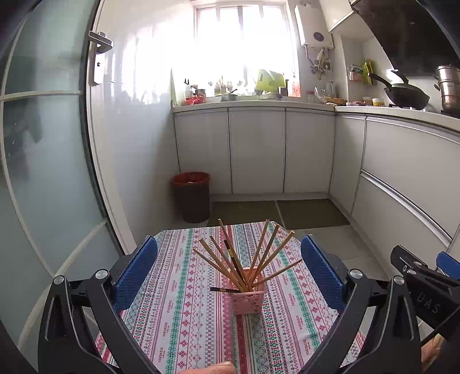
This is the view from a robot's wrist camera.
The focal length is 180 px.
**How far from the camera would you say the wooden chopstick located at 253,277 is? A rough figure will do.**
35cm

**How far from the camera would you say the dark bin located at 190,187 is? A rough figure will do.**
109cm

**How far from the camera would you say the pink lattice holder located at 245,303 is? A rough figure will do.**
32cm

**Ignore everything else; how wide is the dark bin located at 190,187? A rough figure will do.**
24cm

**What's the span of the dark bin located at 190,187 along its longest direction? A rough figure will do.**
37cm

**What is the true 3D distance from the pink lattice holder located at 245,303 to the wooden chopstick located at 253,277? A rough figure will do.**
6cm

